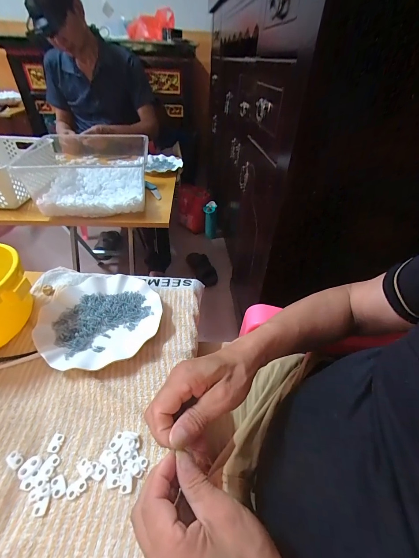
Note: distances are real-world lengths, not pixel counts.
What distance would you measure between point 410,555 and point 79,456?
30.2 cm

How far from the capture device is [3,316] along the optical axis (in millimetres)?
353

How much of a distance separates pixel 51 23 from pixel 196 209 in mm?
933

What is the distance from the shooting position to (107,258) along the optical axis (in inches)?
52.05

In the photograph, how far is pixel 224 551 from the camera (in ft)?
0.57

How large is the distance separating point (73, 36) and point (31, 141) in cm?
42.8

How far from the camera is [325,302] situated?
38.3 cm

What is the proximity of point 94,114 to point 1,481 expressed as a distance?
1.30 metres

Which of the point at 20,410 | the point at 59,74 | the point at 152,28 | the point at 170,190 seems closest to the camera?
the point at 20,410

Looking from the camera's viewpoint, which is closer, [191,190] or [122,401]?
[122,401]

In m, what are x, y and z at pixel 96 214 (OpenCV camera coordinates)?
(-0.296, -0.169, 0.683)

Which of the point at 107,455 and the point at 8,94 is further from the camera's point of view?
the point at 8,94

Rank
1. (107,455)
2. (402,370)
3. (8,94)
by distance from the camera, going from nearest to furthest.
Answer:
(402,370) → (107,455) → (8,94)

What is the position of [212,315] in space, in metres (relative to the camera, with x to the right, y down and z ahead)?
(0.014, 0.177, 1.265)

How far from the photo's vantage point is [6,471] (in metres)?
0.27

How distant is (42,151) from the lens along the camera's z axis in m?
0.78

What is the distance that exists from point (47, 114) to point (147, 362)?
167.8 cm

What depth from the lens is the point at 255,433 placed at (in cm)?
35.4

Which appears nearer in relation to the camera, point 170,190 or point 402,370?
point 402,370

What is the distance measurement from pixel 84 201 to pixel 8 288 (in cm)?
38.0

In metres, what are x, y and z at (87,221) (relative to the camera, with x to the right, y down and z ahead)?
(-0.320, -0.151, 0.685)

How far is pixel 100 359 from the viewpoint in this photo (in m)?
0.36

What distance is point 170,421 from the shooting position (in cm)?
24.3
